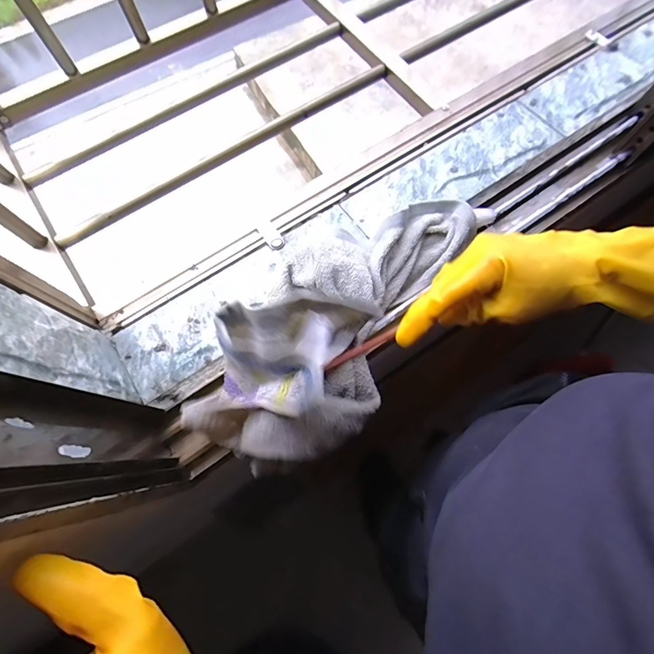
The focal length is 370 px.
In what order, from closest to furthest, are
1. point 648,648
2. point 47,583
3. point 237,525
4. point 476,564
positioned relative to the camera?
point 648,648, point 47,583, point 476,564, point 237,525

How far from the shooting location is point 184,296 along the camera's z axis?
0.419m

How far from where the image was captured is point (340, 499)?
1015 mm

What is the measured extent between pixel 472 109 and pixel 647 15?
1.354ft

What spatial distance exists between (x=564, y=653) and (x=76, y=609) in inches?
8.62

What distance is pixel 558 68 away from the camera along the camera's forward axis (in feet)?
1.763

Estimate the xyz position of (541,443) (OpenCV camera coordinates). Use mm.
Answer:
(138, 74, 239)

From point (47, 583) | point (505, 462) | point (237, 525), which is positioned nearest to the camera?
point (47, 583)

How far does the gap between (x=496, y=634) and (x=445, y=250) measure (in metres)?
0.337

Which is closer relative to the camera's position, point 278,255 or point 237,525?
point 278,255

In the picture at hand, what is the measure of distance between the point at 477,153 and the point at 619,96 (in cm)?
22.0

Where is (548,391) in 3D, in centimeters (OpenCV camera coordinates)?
(26.3, 7.6, 44.0)

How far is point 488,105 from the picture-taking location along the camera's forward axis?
51.0cm

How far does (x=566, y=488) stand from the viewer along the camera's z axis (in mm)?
210

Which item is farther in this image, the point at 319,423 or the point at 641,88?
the point at 641,88

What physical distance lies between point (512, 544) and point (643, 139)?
0.498 m

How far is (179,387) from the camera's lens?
38.5 centimetres

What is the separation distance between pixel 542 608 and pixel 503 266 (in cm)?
19.8

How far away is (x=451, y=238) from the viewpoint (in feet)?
1.371

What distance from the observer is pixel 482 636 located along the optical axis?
0.191 meters

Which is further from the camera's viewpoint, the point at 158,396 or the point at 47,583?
the point at 158,396

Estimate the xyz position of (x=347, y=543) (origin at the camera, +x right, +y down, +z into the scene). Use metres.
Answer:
(0.054, 0.572, 0.994)

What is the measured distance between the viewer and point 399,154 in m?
0.492
